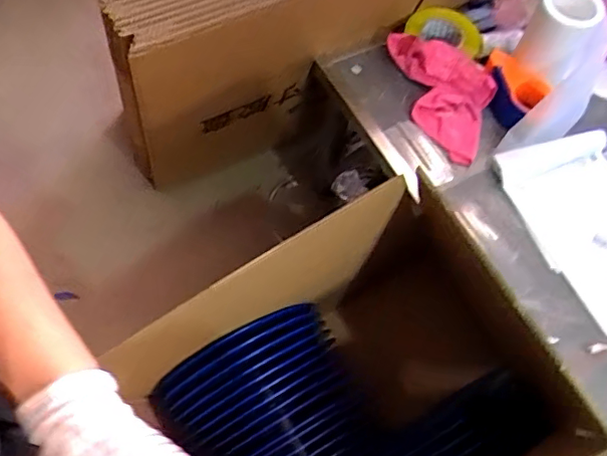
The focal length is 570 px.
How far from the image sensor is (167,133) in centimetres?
105.4

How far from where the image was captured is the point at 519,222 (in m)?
0.93

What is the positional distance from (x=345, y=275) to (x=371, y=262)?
11.7 centimetres

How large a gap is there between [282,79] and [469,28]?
0.36 metres

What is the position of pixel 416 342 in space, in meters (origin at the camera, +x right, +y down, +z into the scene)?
(0.203, 0.203, 1.011)

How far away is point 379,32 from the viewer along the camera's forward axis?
3.458 feet

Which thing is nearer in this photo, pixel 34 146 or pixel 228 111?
pixel 228 111

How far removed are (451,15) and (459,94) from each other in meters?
0.17

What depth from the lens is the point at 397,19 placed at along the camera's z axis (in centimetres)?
102.8

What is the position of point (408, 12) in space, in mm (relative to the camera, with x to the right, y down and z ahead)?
(191, -389, 1025)

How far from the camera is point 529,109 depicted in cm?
96.3

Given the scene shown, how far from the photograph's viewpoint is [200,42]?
32.63 inches

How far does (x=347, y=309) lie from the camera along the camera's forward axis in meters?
1.09

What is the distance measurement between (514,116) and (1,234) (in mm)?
864

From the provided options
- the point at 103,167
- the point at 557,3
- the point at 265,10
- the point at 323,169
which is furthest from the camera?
the point at 103,167

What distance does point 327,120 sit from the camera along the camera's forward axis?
1189 millimetres

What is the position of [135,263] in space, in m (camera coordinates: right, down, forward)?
(-0.450, 0.096, 1.521)

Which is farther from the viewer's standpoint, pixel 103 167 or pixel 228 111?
pixel 103 167

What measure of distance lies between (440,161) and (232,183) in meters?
0.60

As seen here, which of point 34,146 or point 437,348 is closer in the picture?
point 437,348

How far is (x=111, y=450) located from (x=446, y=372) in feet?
2.62

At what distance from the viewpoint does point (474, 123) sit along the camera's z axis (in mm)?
974

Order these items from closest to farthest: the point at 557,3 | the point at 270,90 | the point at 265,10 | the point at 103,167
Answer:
the point at 265,10
the point at 557,3
the point at 270,90
the point at 103,167
